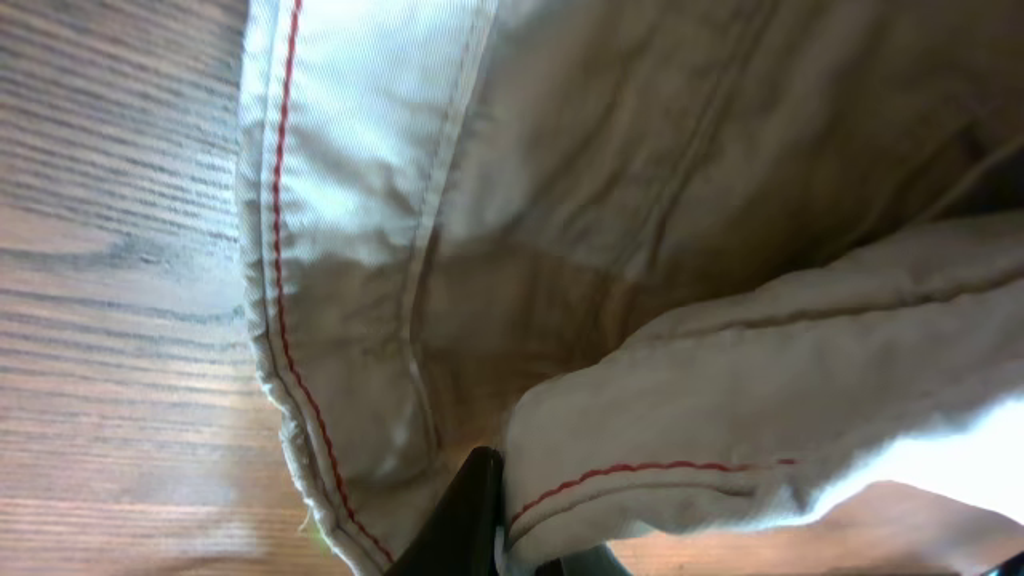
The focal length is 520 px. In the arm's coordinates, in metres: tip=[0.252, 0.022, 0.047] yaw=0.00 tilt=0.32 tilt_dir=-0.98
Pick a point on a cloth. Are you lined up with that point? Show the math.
Cloth: pixel (605, 269)
Going straight down, the gripper lands at: (473, 287)
Error right in the image ≈ 0.035 m
Error up in the image ≈ 0.001 m
Image right, in the arm's axes = (cos(yaw), sin(yaw)) = (cos(0.00), sin(0.00)) = (1.000, 0.000)
Image up, in the arm's axes = (-sin(yaw), cos(yaw)) = (0.000, 1.000)
Move = error right · image right + error up · image up = 0.035 · (1.000, 0.000) + 0.001 · (0.000, 1.000) = (0.035, 0.001) m
Target = tip + move = (0.252, 0.022) + (0.035, 0.001) = (0.287, 0.023) m
Distance to move = √(0.035² + 0.001²) = 0.035 m
Lined up (within 0.02 m)? 0.035 ≥ 0.02, so no
